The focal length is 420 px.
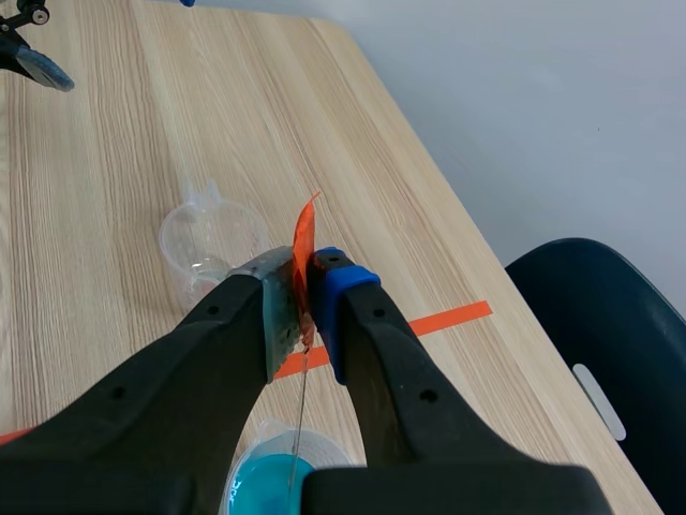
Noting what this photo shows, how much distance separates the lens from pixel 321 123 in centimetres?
65.0

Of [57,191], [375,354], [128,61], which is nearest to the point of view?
[375,354]

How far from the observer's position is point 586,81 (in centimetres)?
83.2

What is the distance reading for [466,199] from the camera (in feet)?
3.689

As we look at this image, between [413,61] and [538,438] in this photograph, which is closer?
[538,438]

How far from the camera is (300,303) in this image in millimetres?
125

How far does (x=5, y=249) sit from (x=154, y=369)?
1.460ft

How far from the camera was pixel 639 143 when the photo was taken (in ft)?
2.969

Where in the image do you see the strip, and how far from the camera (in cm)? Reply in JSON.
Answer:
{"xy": [300, 408], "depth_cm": 39.7}

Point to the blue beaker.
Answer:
(274, 479)

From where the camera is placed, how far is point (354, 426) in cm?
40.5

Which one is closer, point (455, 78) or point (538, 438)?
point (538, 438)

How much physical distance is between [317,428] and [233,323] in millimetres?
341

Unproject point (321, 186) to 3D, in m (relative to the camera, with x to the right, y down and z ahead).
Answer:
(-0.039, -0.094, 0.574)

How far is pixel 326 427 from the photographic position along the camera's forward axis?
0.396 metres

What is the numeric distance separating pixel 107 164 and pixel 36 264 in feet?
0.481

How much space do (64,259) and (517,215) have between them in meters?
1.035

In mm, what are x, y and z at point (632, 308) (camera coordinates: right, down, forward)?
(376, 70, 550)

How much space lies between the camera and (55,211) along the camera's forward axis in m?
0.434
